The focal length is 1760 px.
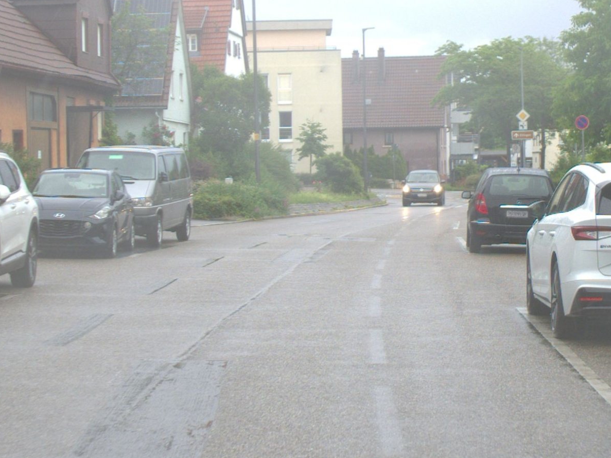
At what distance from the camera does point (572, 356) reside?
591 inches

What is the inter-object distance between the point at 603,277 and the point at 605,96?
4428cm

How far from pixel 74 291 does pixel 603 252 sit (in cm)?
857

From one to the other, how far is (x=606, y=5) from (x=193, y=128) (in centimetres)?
1992

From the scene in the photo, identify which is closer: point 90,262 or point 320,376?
point 320,376

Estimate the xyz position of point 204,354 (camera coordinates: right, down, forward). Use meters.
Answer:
(-0.83, 1.03, 14.58)

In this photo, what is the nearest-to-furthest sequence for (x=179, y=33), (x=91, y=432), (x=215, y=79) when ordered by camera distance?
(x=91, y=432) → (x=179, y=33) → (x=215, y=79)

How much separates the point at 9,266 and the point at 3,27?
90.0ft

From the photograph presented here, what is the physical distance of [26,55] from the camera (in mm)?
44846

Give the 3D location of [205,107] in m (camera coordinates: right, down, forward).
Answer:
(-4.29, -5.17, 75.23)

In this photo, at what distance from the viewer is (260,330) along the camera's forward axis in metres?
17.3

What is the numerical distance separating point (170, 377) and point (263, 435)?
2970 mm

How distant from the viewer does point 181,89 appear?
68.6 m

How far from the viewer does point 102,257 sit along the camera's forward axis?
29.7 metres

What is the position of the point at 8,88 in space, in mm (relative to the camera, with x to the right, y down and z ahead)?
(-7355, -3463, 43462)

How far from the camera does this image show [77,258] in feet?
95.2

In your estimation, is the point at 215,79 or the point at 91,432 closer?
the point at 91,432

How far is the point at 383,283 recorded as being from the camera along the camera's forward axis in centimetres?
2453

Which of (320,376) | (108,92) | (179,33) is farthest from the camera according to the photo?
(179,33)

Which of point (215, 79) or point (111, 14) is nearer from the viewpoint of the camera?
point (111, 14)

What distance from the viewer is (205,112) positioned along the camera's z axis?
247ft

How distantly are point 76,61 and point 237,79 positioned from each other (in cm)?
2432

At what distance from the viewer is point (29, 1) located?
53.1m
